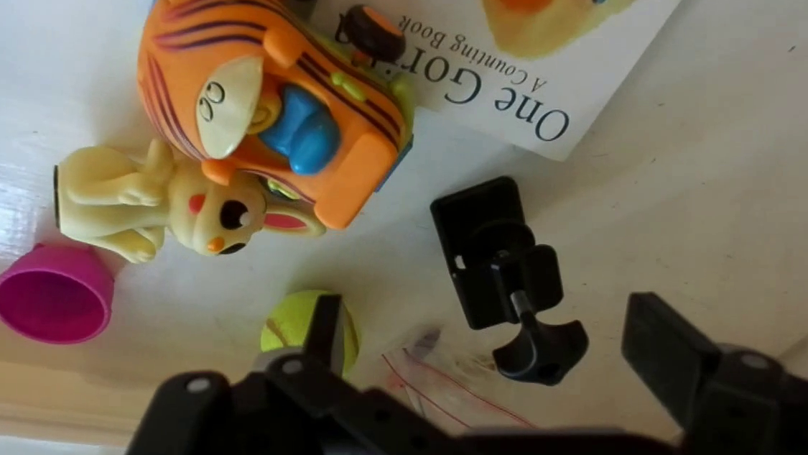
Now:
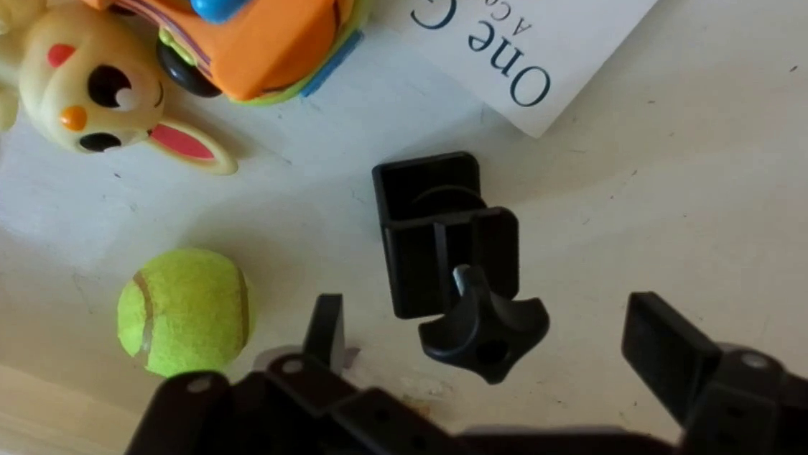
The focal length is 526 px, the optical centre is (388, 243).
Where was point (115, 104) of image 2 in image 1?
[239, 225]
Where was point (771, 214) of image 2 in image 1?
[783, 167]
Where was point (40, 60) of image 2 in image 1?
[184, 209]
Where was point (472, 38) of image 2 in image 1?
[498, 101]
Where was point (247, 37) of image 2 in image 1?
[338, 188]
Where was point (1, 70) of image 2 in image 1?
[159, 219]
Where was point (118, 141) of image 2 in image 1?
[243, 244]
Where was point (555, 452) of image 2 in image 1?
on the gripper
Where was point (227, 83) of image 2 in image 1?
[327, 220]
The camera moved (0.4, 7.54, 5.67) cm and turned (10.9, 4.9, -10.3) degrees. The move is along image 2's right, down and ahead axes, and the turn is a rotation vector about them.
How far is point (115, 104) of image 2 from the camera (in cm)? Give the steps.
Same point in image 1: (239, 225)
Lens distortion: small
Without the rotation = (239, 225) rotated by (-10.9, -4.9, 10.3) degrees = (185, 295)
Shift in y = 295 - 104 = 191 px
Pixels from centre = 295 - 243 = 52 px
Depth = (focal length * move down - pixels from centre * move ahead) / shift = (526 * 7.54 - 52 * 5.67) / 191 = (3966.04 - 294.84) / 191 = 3671.2 / 191 = 19.2 cm
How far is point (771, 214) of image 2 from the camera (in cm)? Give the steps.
Same point in image 1: (783, 167)
Lens distortion: small
Without the rotation = (783, 167) rotated by (-10.9, -4.9, 10.3) degrees = (716, 333)
Shift in y = 333 - 214 = 119 px
Pixels from centre = 333 - 243 = 90 px
Depth = (focal length * move down - pixels from centre * move ahead) / shift = (526 * 7.54 - 90 * 5.67) / 119 = (3966.04 - 510.3) / 119 = 3455.74 / 119 = 29.0 cm
